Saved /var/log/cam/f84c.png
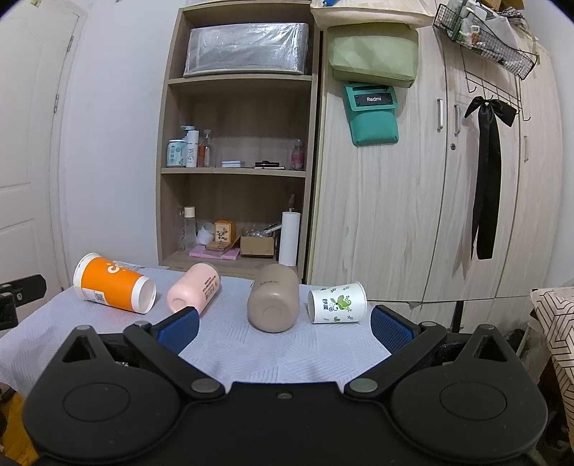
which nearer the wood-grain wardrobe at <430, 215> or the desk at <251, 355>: The desk.
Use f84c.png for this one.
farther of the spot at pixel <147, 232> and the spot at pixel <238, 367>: The spot at pixel <147, 232>.
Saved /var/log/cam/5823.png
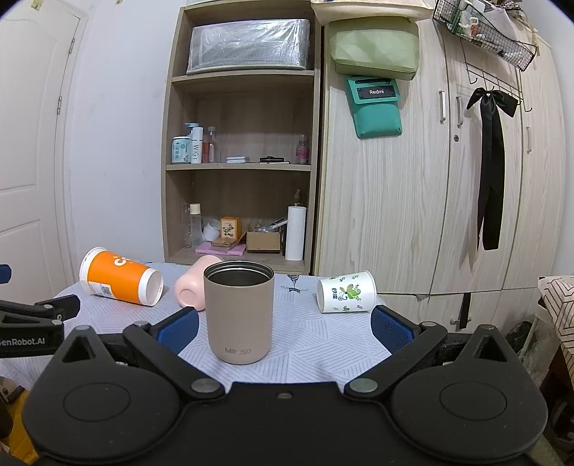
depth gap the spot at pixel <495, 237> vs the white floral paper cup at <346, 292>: 0.206 m.
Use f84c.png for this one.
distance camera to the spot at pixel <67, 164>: 1.054 m.
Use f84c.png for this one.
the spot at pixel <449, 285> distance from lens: 0.771 m.
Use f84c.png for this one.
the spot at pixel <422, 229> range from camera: 0.721 m.
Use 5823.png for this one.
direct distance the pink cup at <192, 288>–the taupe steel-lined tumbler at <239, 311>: 0.141 m.
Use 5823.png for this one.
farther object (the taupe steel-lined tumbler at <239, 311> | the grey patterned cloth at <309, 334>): The grey patterned cloth.
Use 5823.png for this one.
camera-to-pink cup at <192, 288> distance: 0.363 m.
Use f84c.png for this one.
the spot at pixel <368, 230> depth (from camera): 0.729 m.
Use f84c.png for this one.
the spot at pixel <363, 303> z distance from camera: 0.387 m.
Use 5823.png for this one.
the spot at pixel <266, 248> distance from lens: 0.931 m.
